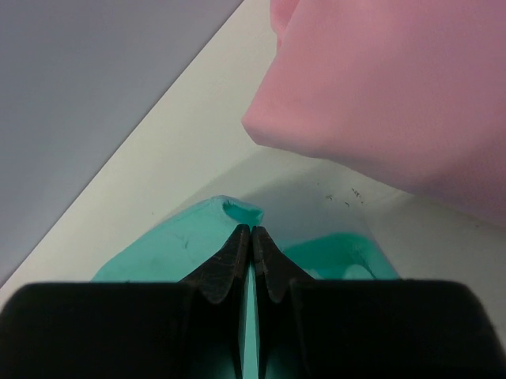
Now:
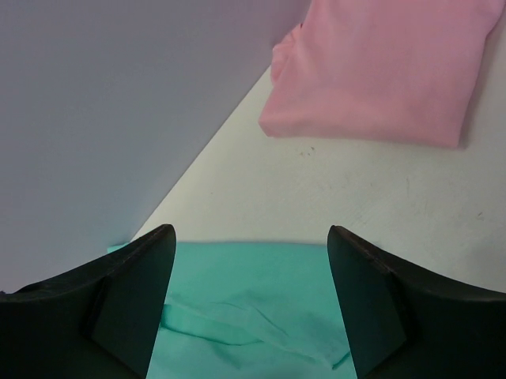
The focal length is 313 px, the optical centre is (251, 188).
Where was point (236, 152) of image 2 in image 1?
[194, 153]
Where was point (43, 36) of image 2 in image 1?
out of view
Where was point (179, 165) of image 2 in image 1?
[97, 151]
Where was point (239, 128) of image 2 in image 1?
[198, 104]
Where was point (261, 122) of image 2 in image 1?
[248, 127]
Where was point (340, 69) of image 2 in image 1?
[492, 32]
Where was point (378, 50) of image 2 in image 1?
out of view
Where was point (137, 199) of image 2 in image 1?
[34, 199]
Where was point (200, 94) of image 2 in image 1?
[116, 34]
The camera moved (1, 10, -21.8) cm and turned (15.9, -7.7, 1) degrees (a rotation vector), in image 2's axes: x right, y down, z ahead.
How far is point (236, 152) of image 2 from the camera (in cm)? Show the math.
Same point in image 1: (194, 153)
Lens distortion: small
Corrected for the turn = (194, 153) rotated by (-15.9, 7.7, -1) degrees = (237, 241)
Shift in y = 241 - 152 = 89 px
Pixels from centre = 241 - 188 = 53 px
Depth = (focal length · move down - pixels from centre · move ahead) / shift = (313 · 10 - 53 · (-21.8)) / 89 = (3130 - (-1155.4)) / 89 = 4285.4 / 89 = 48.2 cm
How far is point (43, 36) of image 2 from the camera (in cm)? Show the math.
Same point in image 1: out of view, so can't triangulate
Estimated depth ≈ 34.4 cm
